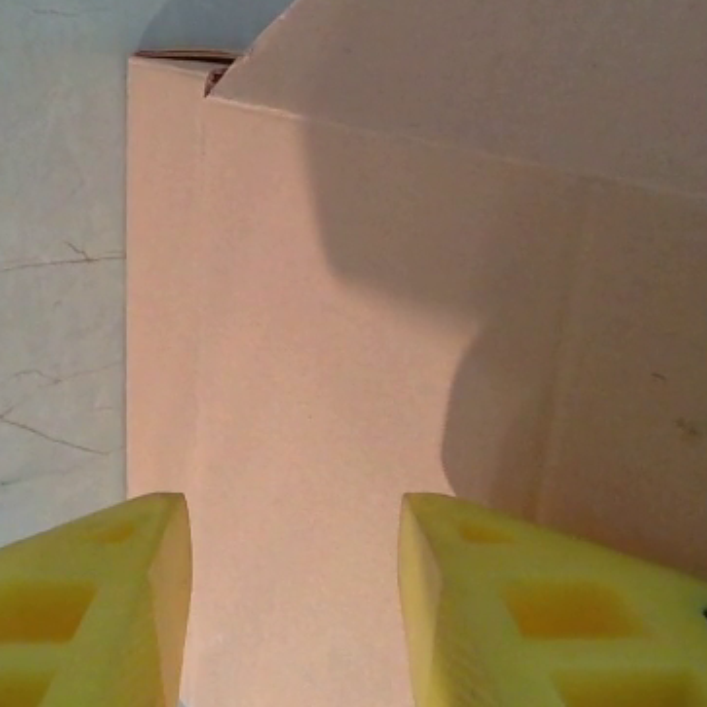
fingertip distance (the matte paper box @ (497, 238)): 0.043m
